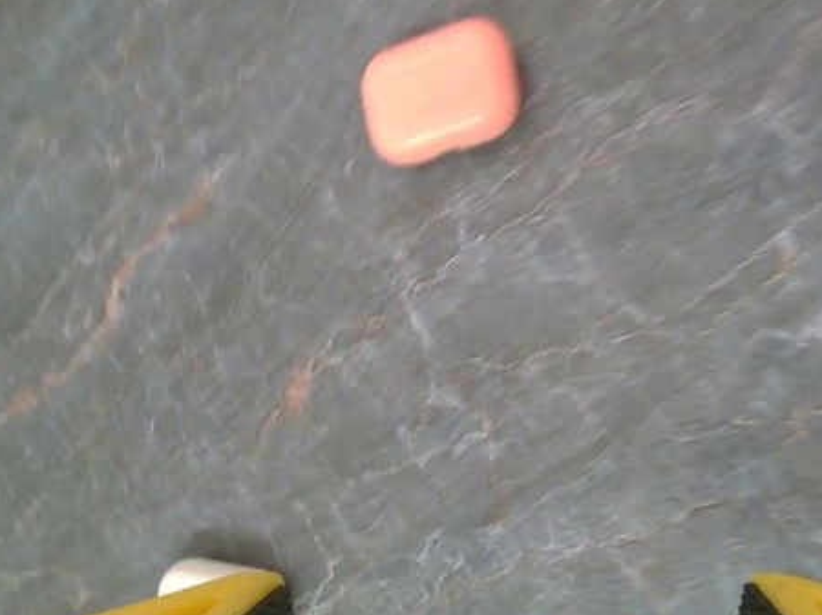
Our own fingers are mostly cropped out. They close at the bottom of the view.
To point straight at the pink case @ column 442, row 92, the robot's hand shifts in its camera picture up.
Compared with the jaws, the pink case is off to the left.
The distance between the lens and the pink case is 26 cm.
